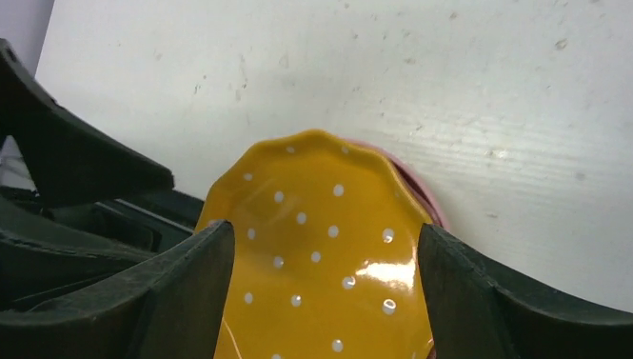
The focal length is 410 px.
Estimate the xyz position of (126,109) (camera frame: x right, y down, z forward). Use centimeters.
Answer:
(-22.9, -8.4, 50.7)

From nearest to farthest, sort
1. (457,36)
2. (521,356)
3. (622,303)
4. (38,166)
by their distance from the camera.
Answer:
(521,356) → (622,303) → (38,166) → (457,36)

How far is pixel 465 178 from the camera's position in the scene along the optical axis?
0.282 meters

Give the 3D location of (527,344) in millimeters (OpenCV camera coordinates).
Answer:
(35, 27, 67)

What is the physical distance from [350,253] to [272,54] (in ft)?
0.714

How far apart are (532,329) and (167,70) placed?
480 millimetres

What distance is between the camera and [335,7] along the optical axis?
361mm

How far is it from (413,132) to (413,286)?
0.389 feet

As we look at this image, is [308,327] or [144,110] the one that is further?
[144,110]

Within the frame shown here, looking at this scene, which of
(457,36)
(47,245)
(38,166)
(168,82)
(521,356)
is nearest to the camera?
(521,356)

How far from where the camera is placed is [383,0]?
33.6cm

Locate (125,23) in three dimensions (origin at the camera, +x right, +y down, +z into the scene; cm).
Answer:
(-24.3, -19.9, 53.3)

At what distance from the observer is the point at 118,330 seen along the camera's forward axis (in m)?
0.070

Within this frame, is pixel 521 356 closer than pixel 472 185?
Yes

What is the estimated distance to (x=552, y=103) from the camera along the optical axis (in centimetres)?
25.9

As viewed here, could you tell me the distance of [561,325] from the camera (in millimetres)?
58

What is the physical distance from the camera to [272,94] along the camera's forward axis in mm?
386

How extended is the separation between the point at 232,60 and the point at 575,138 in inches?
12.34

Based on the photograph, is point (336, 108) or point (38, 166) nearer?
point (38, 166)

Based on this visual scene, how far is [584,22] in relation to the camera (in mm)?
255

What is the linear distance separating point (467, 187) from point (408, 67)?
10.4 centimetres

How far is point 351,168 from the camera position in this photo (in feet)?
0.881

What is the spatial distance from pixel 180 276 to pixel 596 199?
24.5cm
